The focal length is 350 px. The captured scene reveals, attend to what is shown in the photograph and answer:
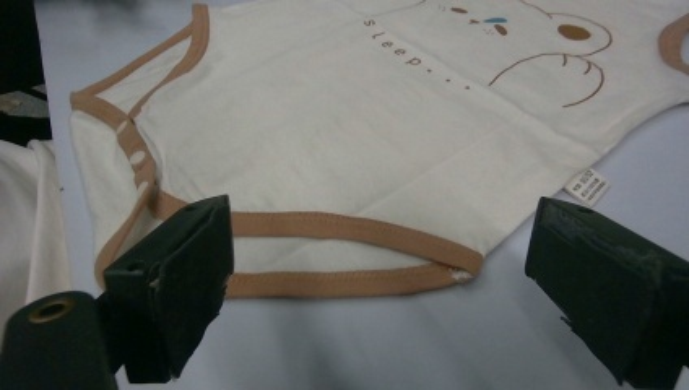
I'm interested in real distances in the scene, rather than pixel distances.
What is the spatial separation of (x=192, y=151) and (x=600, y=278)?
0.183 metres

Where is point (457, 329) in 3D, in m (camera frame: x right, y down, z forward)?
(0.041, 0.048, 0.125)

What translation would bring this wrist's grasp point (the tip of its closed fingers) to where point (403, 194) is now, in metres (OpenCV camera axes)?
(0.019, -0.009, 0.051)

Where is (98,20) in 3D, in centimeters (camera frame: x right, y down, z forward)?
(-21.5, -15.4, 30.7)

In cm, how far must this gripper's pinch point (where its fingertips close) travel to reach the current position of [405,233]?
4.1

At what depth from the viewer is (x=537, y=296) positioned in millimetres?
131

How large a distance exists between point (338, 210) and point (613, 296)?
0.356 feet

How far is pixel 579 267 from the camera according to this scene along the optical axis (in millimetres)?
76

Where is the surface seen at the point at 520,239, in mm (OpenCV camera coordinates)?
(74, 18, 145)

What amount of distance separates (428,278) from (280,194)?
0.256ft

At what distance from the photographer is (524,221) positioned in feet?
0.493

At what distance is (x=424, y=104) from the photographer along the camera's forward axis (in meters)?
0.204

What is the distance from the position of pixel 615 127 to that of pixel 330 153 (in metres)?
0.149

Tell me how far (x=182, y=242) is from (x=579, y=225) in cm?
8.4

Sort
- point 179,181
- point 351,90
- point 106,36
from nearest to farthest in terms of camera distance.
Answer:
point 179,181, point 351,90, point 106,36

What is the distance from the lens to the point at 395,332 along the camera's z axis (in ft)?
0.413

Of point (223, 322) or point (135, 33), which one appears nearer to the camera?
point (223, 322)

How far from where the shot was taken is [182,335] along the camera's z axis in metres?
0.069

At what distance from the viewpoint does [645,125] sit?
0.183 m

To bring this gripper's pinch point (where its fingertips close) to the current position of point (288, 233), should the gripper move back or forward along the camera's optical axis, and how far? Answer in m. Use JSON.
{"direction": "forward", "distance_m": 0.041}

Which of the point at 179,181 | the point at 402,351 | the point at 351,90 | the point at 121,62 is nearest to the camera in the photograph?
the point at 402,351

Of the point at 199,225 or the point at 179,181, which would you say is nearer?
the point at 199,225

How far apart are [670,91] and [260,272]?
242mm

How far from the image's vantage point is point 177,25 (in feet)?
0.956

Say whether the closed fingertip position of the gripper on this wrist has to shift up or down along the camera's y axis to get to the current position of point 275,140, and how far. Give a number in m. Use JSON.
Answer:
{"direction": "up", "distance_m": 0.038}

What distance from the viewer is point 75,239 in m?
0.160
